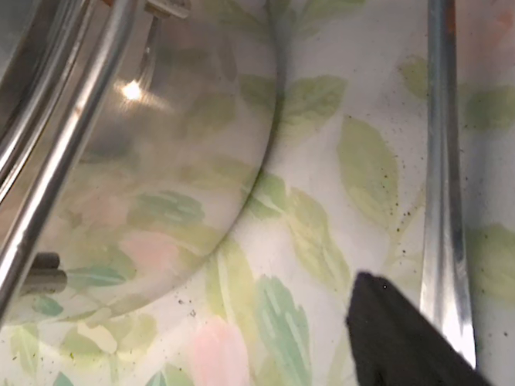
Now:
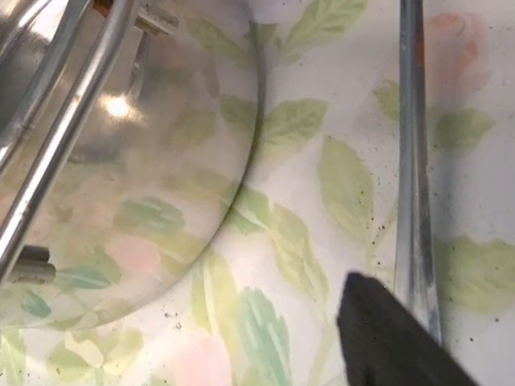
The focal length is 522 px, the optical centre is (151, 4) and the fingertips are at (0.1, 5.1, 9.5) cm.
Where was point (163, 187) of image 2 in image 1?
[179, 180]
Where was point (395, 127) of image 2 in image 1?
[422, 107]
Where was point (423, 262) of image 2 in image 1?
[453, 252]
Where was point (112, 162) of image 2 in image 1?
[124, 158]
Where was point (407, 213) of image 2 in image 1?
[436, 201]
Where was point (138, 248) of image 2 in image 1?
[154, 243]
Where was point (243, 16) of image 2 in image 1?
out of view
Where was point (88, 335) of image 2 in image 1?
[101, 322]
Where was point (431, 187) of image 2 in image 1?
[462, 172]
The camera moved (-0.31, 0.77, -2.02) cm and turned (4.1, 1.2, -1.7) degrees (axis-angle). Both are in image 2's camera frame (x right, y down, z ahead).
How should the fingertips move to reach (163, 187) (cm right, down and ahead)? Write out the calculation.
Match in image 1: (179, 180)
Lens distortion: small
Corrected for the turn = (179, 180) rotated by (-4.1, -1.2, 1.7) degrees = (163, 223)
Parallax in y = 223 - 187 = 36 px
Pixels from centre = 223 - 4 = 219 px
Depth = (focal length * move down - pixels from centre * move ahead) / parallax = (522 * 0.77 - 219 * (-2.02)) / 36 = (401.94 - (-442.38)) / 36 = 844.32 / 36 = 23.5 cm
Right of the camera ~ 0.5 cm
Down from the camera ~ 7.7 cm
From the fingertips = (right, down, depth) - fingertips = (0.5, 7.7, 23.5) - (0.1, 5.1, 9.5) = (0.4, 2.6, 14.0) cm
Between the fingers? no
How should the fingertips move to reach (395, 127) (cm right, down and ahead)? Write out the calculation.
Match in image 1: (422, 107)
Lens distortion: small
Corrected for the turn = (422, 107) rotated by (-4.1, -1.2, 1.7) degrees = (409, 153)
Parallax in y = 153 - 127 = 26 px
Pixels from centre = 153 - 4 = 149 px
Depth = (focal length * move down - pixels from centre * move ahead) / parallax = (522 * 0.77 - 149 * (-2.02)) / 26 = (401.94 - (-300.98)) / 26 = 702.92 / 26 = 27.0 cm
Right of the camera ~ 12.6 cm
Down from the camera ~ 5.9 cm
From the fingertips = (right, down, depth) - fingertips = (12.6, 5.9, 27.0) - (0.1, 5.1, 9.5) = (12.5, 0.8, 17.5) cm
Between the fingers? no
